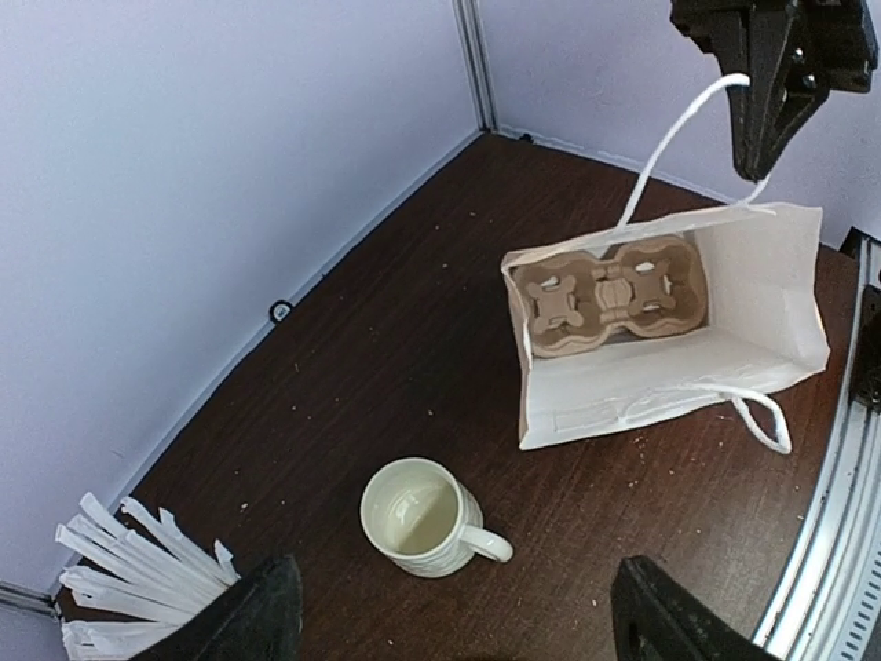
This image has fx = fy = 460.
The cup at pixel 420,517 closer than 24 inches to the fingertips?
=> yep
